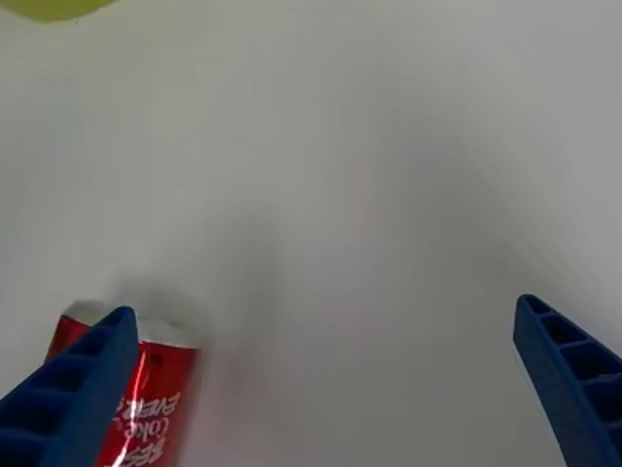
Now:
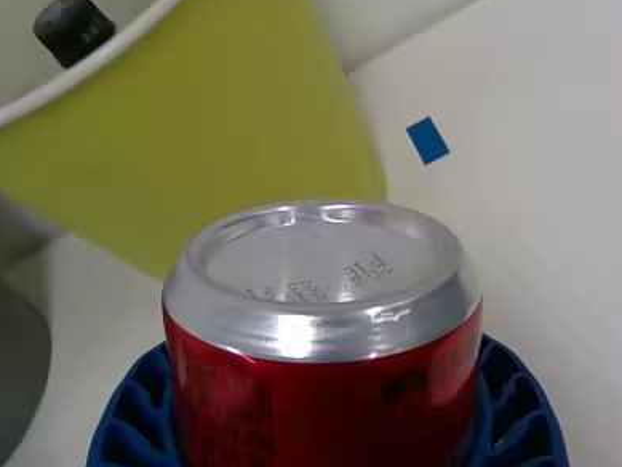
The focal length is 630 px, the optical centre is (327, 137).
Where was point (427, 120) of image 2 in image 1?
out of view
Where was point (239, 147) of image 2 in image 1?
out of view
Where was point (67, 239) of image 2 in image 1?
out of view
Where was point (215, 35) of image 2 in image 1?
out of view
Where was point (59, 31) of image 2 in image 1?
out of view
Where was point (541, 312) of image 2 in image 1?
out of view
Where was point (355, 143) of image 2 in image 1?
out of view
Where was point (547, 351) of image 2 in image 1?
out of view
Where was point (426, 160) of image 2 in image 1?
out of view
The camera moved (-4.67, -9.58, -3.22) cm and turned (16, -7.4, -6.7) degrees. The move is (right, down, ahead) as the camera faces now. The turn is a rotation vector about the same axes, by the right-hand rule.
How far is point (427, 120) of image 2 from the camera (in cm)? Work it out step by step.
Match in image 1: out of view, so can't triangulate
Estimated depth ≈ 43.8 cm
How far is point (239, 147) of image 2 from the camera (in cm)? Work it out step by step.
Match in image 1: out of view, so can't triangulate
Estimated depth ≈ 27.4 cm
